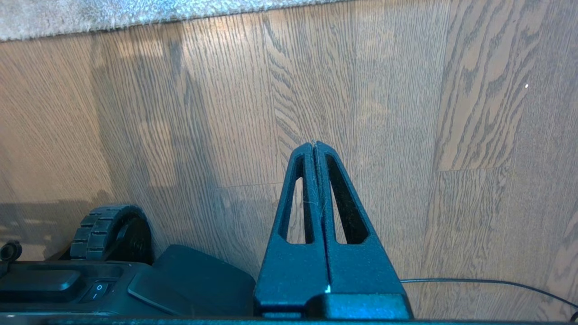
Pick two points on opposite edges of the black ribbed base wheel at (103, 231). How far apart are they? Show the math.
True size ≈ 12.3 cm
Edge pixels: (77, 230), (150, 235)
Size in the image = √((150 - 77)² + (235 - 230)²) = 73 px
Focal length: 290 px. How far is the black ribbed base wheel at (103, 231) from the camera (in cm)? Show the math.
Distance from the camera = focal length × true size / size in the image = 290 × 12.3 / 73 = 48.9 cm
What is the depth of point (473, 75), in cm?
41.4
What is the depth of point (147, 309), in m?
0.331
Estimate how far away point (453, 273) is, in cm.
56.3
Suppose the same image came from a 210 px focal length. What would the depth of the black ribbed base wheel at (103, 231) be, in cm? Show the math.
Distance from the camera = focal length × true size / size in the image = 210 × 12.3 / 73 = 35.4 cm
